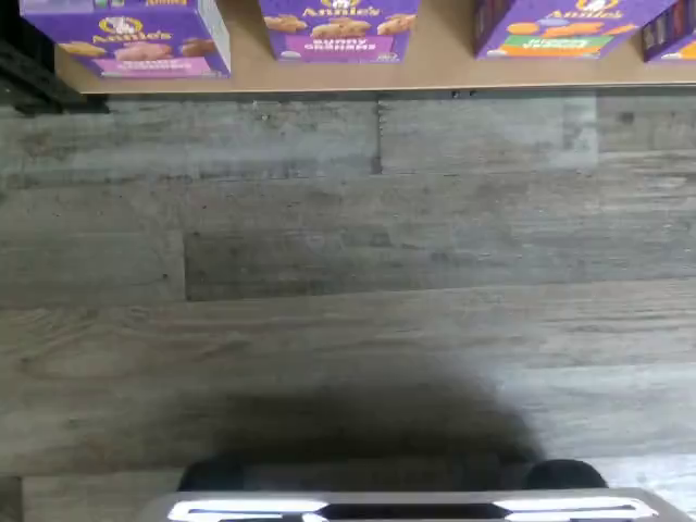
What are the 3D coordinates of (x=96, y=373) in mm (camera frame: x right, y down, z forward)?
(-308, 119, 777)

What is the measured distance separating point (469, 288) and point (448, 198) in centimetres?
11.2

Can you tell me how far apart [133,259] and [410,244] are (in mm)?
331

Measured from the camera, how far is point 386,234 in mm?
788

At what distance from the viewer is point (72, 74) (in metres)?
0.71

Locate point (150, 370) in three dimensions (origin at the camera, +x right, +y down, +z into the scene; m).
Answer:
(-0.245, 0.115, 0.778)

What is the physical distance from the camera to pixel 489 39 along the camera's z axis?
0.66m

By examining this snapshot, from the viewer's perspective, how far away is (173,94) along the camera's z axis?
0.79 m

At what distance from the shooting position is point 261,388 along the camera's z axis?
0.78 metres

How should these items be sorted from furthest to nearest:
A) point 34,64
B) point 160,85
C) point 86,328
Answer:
point 86,328, point 160,85, point 34,64

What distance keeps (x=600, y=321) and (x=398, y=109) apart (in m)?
0.35

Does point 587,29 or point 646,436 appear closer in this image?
point 587,29

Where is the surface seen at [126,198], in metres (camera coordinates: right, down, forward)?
(-0.274, -0.088, 0.782)

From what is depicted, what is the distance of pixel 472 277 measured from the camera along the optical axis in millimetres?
790

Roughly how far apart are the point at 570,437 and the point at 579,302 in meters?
0.16

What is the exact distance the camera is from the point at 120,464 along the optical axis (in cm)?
77.5

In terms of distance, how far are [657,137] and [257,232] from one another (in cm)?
50.0

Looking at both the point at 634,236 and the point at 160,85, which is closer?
the point at 160,85

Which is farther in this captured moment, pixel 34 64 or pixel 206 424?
pixel 206 424

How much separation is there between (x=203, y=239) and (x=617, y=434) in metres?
0.55

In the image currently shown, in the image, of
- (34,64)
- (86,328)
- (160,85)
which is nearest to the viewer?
(34,64)

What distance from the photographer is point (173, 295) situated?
0.78 meters

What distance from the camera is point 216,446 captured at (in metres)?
0.78
